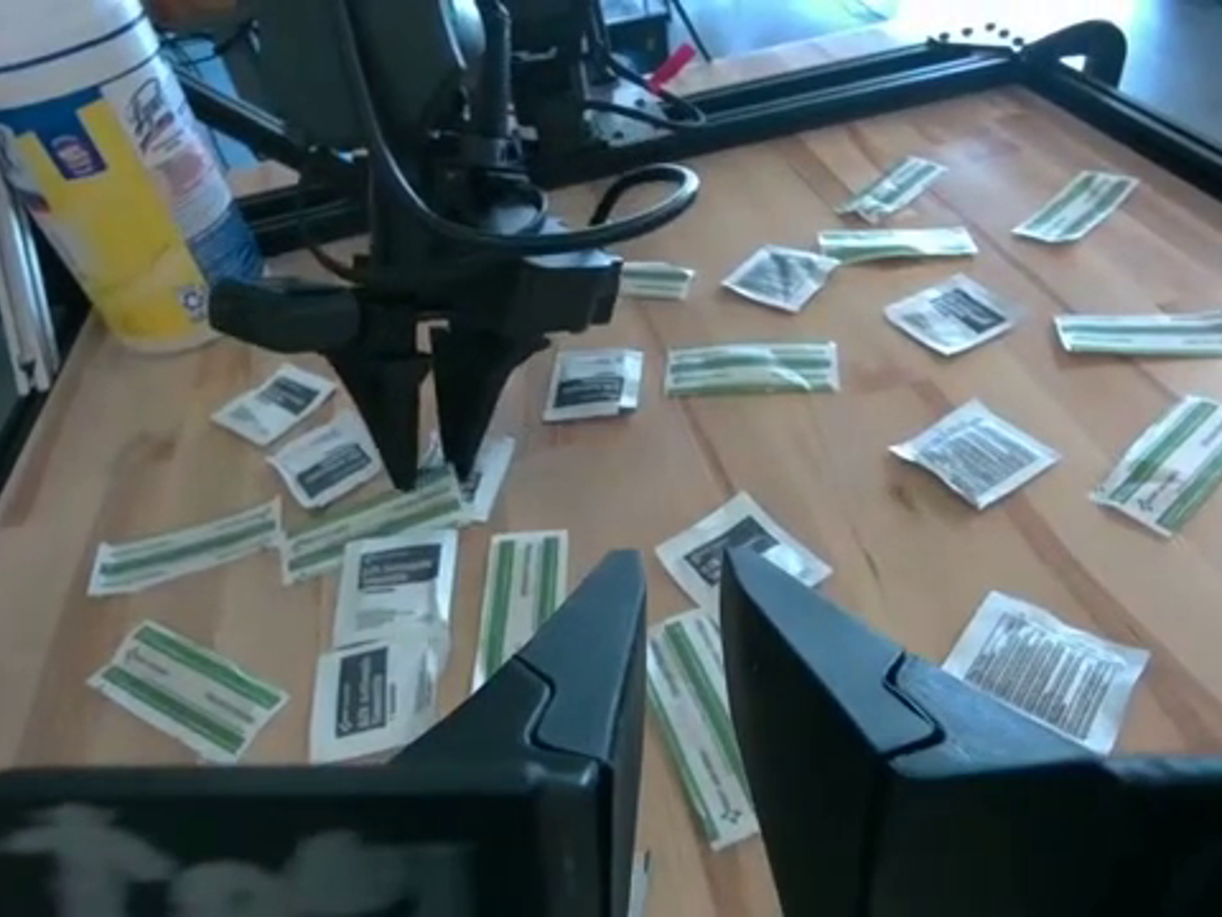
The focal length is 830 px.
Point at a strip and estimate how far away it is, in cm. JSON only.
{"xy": [1192, 447], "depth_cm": 35.8}
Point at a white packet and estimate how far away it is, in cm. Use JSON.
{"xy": [983, 457], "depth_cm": 36.9}
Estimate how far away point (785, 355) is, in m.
0.442
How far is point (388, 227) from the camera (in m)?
0.327
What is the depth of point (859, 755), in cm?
6.5
